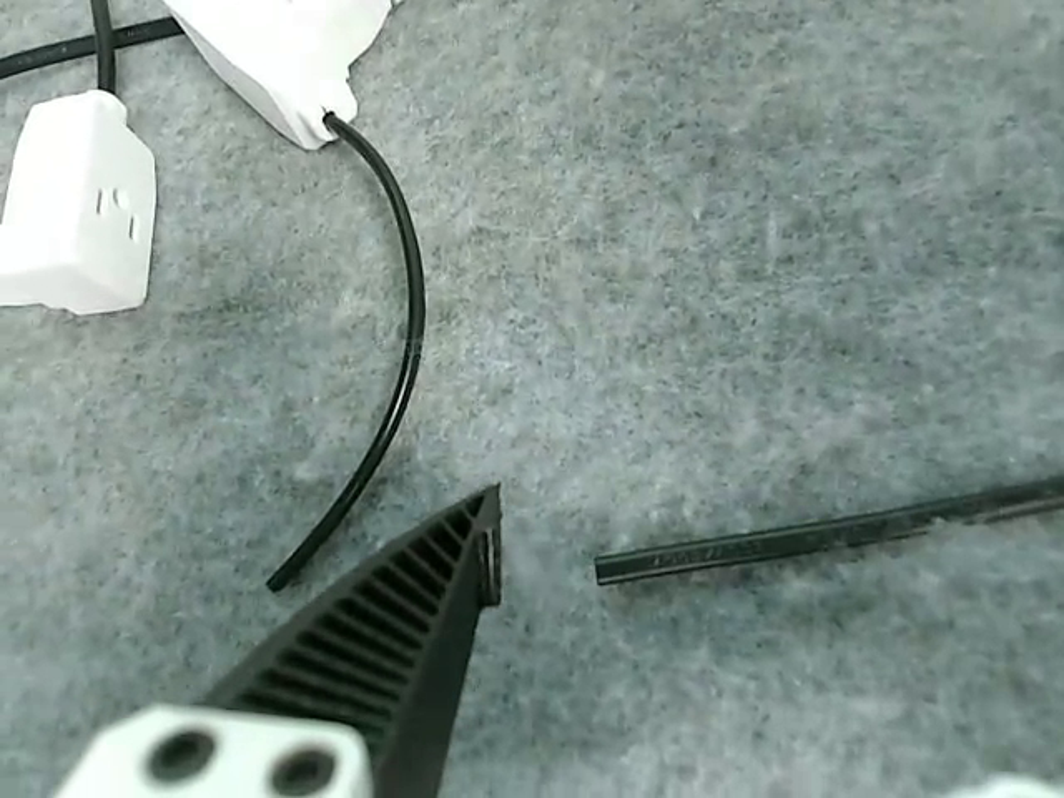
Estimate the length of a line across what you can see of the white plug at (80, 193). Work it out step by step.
Real span ≈ 5.4 cm
Edge pixels: (68, 309), (91, 92)
Apparent span = √((91 - 68)² + (309 - 92)²) = 218 px
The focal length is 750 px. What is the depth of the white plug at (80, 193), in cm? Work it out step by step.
Distance from the camera = focal length · real span / apparent span = 750 · 5.4 / 218 = 18.6 cm
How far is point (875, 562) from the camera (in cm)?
13.4
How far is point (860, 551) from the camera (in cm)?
13.5
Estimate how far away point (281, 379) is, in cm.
17.5
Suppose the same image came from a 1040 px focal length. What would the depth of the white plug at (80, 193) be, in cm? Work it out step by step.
Distance from the camera = focal length · real span / apparent span = 1040 · 5.4 / 218 = 25.8 cm
